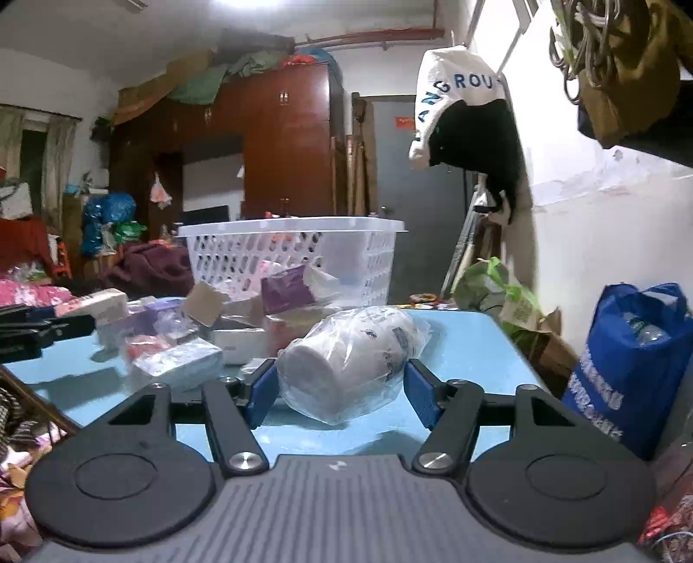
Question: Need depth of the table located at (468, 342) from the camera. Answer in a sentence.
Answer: In camera coordinates, the table located at (468, 342) has a depth of 0.33m.

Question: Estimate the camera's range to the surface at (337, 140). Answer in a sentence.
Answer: From where the picture was taken, the surface at (337, 140) is about 2.55m away.

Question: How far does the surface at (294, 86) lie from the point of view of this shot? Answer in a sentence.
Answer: Looking through the camera, the surface at (294, 86) is about 2.33m away.

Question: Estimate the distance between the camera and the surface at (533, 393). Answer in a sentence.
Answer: Relative to the camera, the surface at (533, 393) sits at a depth of 0.08m.

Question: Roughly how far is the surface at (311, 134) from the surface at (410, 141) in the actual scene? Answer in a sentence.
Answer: Measured point to point, the surface at (311, 134) and the surface at (410, 141) are 0.86m apart.

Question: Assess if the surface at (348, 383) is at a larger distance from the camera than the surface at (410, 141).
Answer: No

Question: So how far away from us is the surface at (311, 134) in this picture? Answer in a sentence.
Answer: The range from the camera to the surface at (311, 134) is 2.39m.

